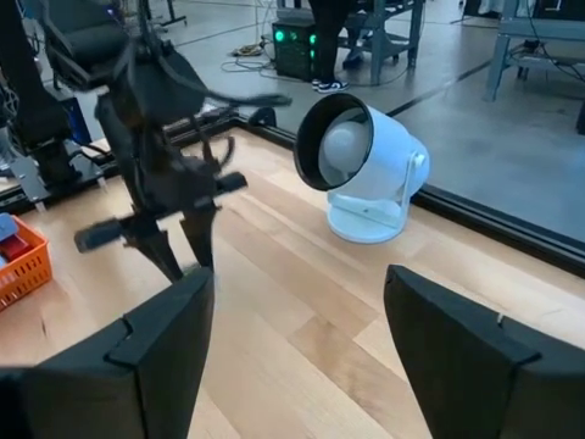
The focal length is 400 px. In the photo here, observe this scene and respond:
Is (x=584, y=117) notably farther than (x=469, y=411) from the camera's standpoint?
Yes

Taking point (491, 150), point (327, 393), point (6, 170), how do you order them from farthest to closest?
point (491, 150) > point (6, 170) > point (327, 393)

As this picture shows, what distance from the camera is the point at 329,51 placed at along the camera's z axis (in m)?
3.397

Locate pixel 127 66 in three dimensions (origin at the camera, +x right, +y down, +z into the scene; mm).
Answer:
(-134, -124, 310)

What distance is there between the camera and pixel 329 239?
1.744ft

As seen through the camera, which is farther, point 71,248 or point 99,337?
point 71,248

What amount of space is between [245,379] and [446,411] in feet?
1.058

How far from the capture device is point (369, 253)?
19.88 inches

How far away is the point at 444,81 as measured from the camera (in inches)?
137.29

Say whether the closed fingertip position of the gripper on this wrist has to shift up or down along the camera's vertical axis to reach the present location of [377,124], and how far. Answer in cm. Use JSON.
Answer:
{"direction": "up", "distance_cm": 11.5}

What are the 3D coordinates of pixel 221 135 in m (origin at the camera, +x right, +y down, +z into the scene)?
(-0.150, -0.174, 0.818)

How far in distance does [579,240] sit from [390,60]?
2.760 m

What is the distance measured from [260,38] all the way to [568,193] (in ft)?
13.017

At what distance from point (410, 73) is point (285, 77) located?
115.1cm

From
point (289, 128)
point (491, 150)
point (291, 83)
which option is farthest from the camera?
point (291, 83)

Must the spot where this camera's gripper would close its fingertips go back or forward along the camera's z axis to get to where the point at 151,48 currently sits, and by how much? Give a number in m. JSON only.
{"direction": "forward", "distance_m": 0.205}

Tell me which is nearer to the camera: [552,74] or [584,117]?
[584,117]

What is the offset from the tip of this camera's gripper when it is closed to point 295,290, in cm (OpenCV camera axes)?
(0.0, 6.5, 35.2)

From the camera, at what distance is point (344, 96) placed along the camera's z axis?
445 mm

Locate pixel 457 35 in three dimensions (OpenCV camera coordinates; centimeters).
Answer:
(188.3, -210.0, 462.2)

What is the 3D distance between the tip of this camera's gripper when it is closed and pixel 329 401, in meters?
0.282

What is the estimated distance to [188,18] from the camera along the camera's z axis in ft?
18.529

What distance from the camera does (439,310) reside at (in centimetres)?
8.1

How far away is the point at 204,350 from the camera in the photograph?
93 mm

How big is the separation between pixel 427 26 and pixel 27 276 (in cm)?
564.4

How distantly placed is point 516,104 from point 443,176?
1.243 meters

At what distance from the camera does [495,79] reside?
3.070m
